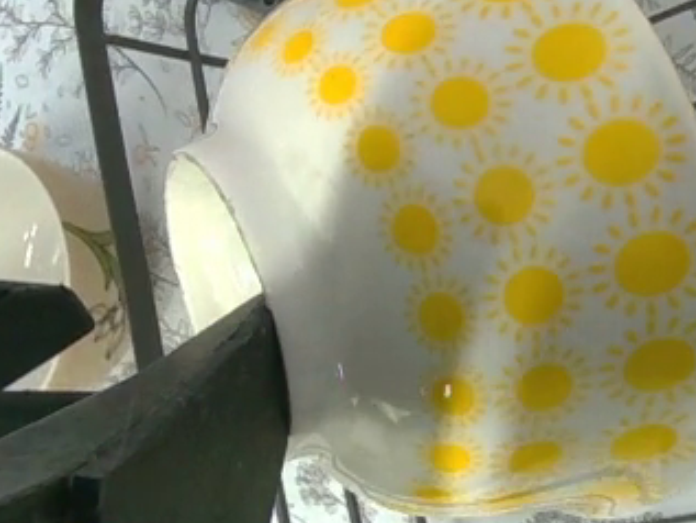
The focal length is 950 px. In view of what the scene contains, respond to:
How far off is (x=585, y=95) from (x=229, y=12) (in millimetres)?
320

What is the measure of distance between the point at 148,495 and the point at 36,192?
32.5 cm

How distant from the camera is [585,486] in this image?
143mm

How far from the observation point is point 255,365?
0.126 metres

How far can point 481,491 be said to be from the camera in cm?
14.2

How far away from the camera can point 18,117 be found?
50.8 centimetres

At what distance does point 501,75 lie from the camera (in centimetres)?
12.8

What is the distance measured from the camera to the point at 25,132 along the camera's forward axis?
1.656 feet

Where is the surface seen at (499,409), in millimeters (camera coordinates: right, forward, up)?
(21, 133, -21)

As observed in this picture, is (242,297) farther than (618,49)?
Yes

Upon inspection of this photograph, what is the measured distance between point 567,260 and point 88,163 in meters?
0.383

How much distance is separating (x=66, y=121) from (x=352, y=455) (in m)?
0.378

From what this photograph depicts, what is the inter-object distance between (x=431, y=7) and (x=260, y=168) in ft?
0.111

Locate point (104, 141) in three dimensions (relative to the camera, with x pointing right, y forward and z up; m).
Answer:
(-0.070, 0.295, 0.036)

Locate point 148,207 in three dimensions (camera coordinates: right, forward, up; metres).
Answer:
(-0.088, 0.452, 0.025)

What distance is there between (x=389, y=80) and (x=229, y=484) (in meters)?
0.056

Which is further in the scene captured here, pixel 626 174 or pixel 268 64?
pixel 268 64

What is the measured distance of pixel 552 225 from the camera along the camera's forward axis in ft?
0.410

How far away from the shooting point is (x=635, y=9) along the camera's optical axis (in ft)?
0.420

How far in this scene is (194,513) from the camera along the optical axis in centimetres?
10.5
